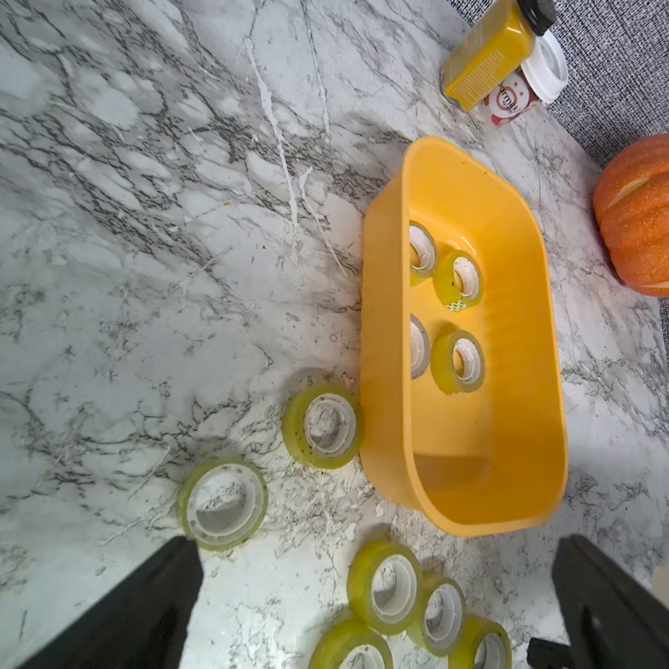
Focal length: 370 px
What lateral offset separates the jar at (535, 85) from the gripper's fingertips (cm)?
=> 16.3 right
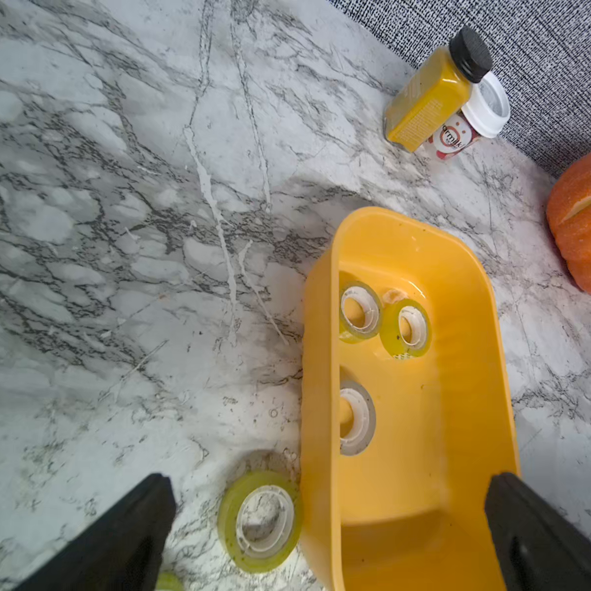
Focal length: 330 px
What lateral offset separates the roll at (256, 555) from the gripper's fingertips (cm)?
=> 3.7 left
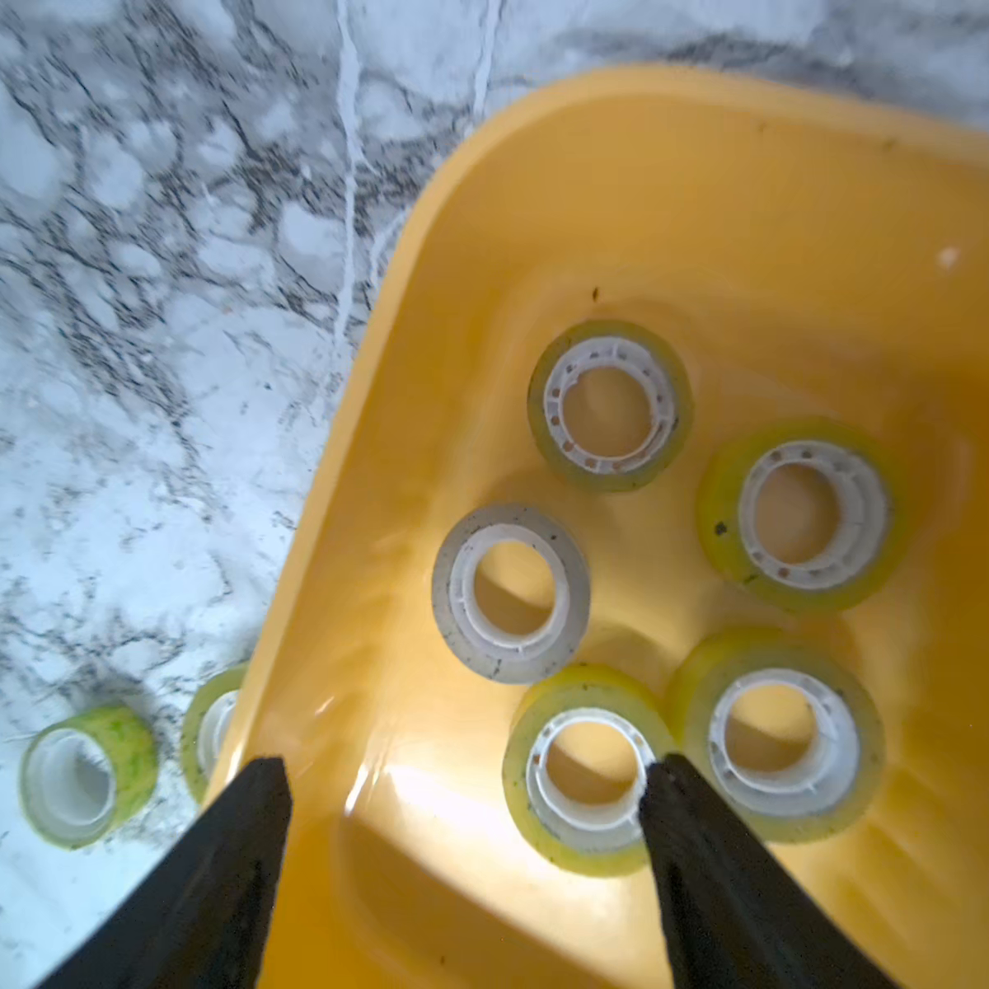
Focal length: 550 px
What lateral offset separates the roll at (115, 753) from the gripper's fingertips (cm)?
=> 11.9 left
